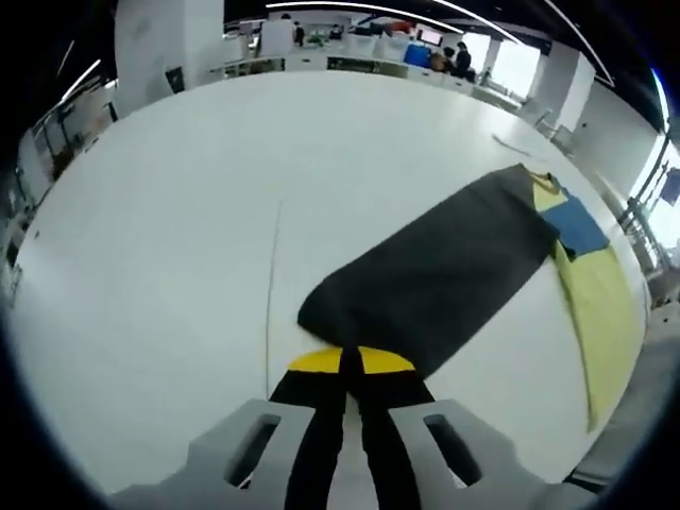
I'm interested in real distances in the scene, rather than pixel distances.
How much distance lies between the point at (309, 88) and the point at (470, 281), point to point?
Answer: Around 564 mm.
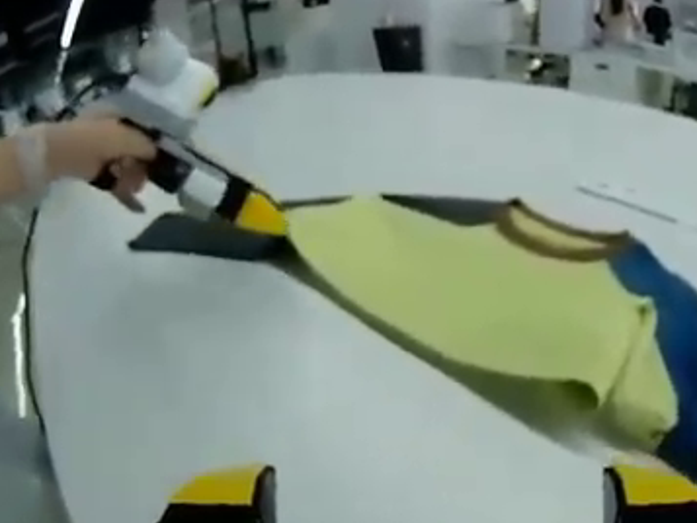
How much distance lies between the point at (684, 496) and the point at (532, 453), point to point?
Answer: Around 131 mm.
